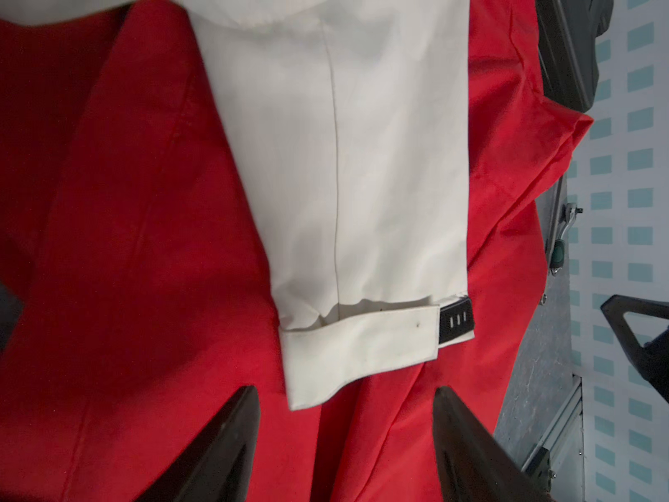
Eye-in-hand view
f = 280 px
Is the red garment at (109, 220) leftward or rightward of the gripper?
Left.

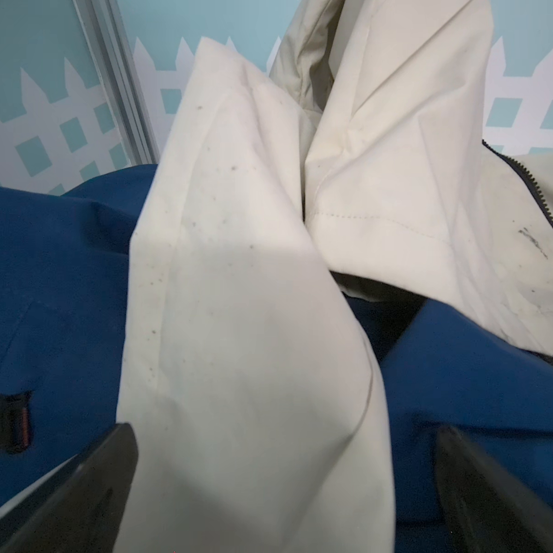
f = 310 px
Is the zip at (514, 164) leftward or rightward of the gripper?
Right.

